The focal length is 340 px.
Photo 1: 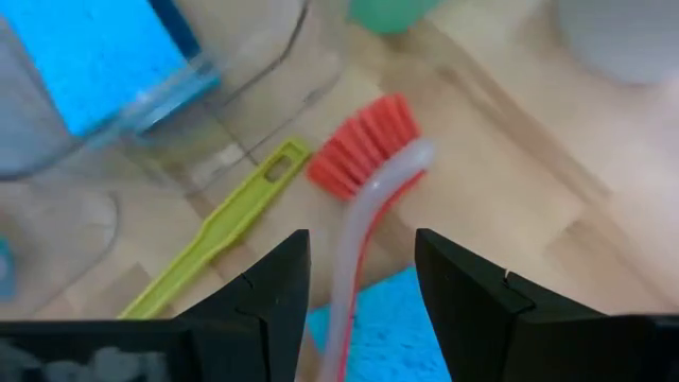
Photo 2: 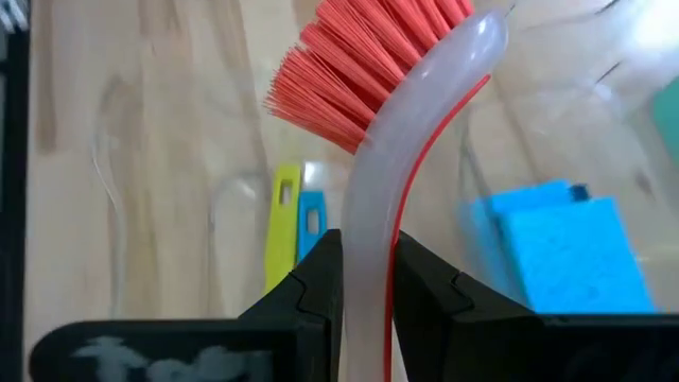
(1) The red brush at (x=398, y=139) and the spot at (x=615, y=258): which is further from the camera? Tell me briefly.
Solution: That's the spot at (x=615, y=258).
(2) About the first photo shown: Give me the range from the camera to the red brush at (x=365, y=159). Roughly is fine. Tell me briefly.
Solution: Its depth is about 190 mm.
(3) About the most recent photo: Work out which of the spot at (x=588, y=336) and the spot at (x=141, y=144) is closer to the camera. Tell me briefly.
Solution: That would be the spot at (x=588, y=336).
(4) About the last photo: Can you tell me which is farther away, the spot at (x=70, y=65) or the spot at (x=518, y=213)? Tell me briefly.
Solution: The spot at (x=70, y=65) is further.
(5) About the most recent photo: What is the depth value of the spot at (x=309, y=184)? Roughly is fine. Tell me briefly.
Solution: It's roughly 256 mm from the lens.
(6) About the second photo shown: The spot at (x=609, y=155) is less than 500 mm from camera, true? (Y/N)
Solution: Y
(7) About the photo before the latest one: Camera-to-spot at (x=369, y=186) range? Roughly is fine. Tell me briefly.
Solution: The spot at (x=369, y=186) sits about 187 mm away.
